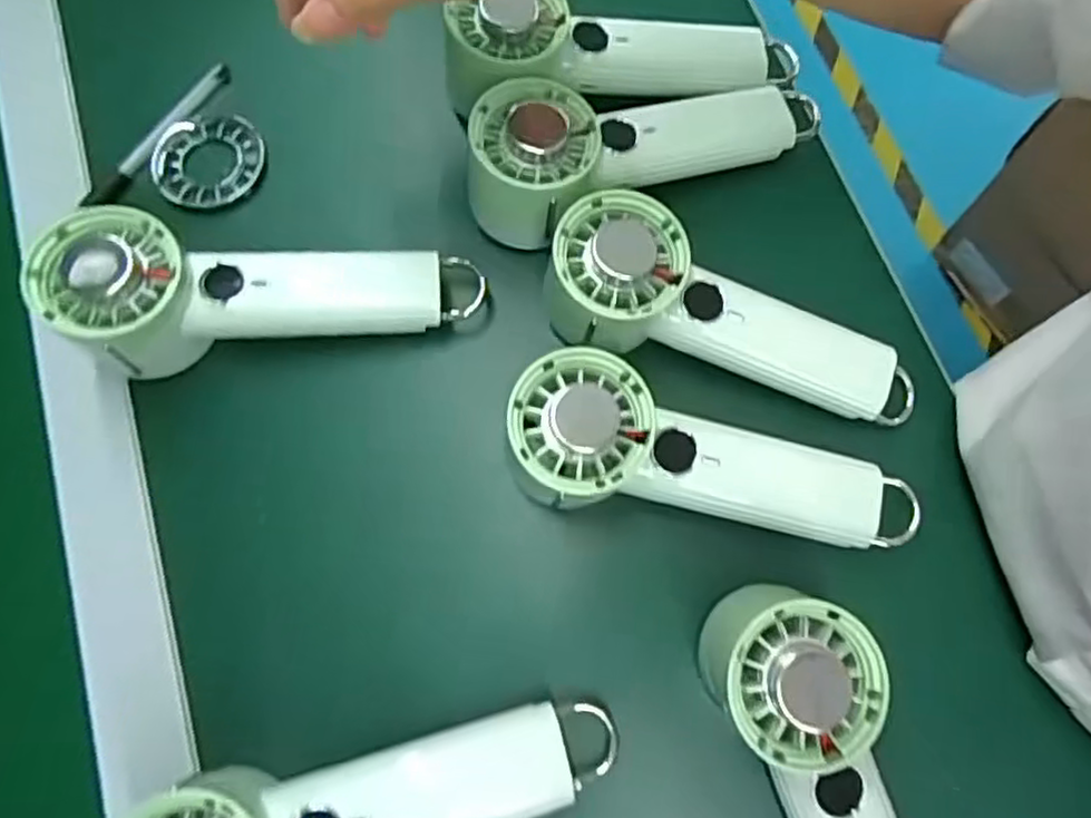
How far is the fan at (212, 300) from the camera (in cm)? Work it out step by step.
Edge pixels: (25, 254), (482, 320)
Physical span ≈ 23.1 cm
Span in pixels = sqrt((482 - 25)^2 + (320 - 254)^2) = 462 px
Focal length ≈ 760 px
Distance from the camera = focal length * physical span / span in pixels = 760 * 23.1 / 462 = 38.0 cm
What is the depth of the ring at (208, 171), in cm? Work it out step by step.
Edge pixels: (148, 166), (268, 166)
Physical span ≈ 6.7 cm
Span in pixels = 268 - 148 = 120 px
Distance from the camera = focal length * physical span / span in pixels = 760 * 6.7 / 120 = 42.4 cm
